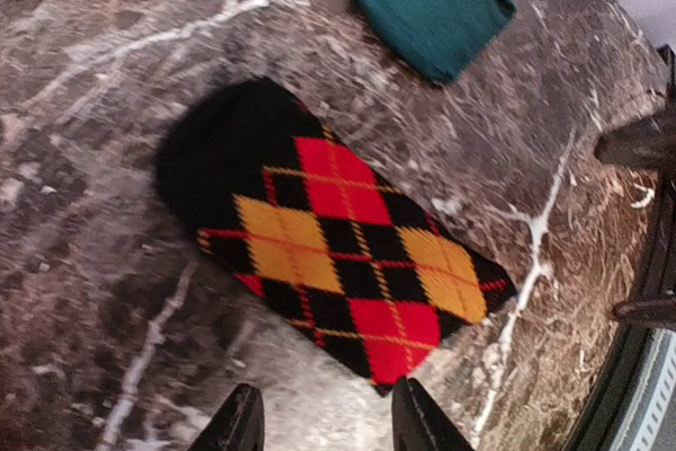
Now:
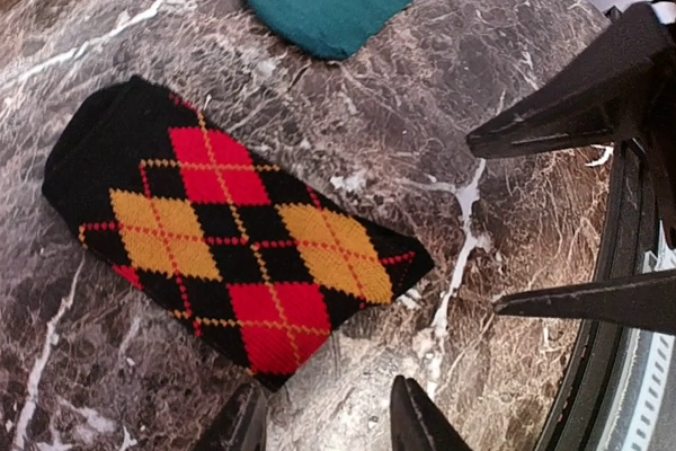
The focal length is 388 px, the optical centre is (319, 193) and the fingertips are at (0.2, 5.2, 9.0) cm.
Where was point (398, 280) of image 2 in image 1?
[490, 304]
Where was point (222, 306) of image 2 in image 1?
[343, 318]
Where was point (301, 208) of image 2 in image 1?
[419, 232]
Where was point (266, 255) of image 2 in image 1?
[387, 274]
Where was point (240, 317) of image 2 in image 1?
[361, 330]
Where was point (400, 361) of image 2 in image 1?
[471, 370]
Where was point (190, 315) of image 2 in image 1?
[313, 325]
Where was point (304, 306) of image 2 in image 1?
[420, 325]
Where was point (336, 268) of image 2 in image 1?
[447, 292]
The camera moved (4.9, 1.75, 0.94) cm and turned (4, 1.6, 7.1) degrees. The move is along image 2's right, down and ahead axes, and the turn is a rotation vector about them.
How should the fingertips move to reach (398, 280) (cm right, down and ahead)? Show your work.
Match in image 1: (490, 304)
Lens distortion: too large to triangulate
Depth ≈ 15.3 cm
Right of the camera = (x − centre x) × depth ÷ focal length = (398 − 319) × 15.3 ÷ 388 = 3.1 cm
Down from the camera = (y − centre y) × depth ÷ focal length = (280 − 193) × 15.3 ÷ 388 = 3.4 cm
Offset = (right, down, depth) − fingertips = (3.1, 3.4, 15.3) − (0.2, 5.2, 9.0) = (2.9, -1.8, 6.3) cm
Between the fingers? no
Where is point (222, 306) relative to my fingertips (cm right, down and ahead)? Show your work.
Match in image 1: (343, 318)
Lens distortion: small
Without the rotation = (343, 318) rotated by (-4, -1.6, -7.1) degrees = (350, 345)
Shift in x = 350 − 222 = 128 px
Pixels from centre = 350 − 319 = 31 px
Depth = (focal length × move right − pixels from centre × move ahead) ÷ shift = (388 × 4.9 − 31 × 0.94) ÷ 128 = (1901.2 − 29.14) ÷ 128 = 1872.06 ÷ 128 = 14.6 cm
Right of the camera ≈ -3.8 cm
Down from the camera ≈ 4.5 cm
Offset = (right, down, depth) − fingertips = (-3.8, 4.5, 14.6) − (0.2, 5.2, 9.0) = (-4.0, -0.7, 5.6) cm
Between the fingers? no
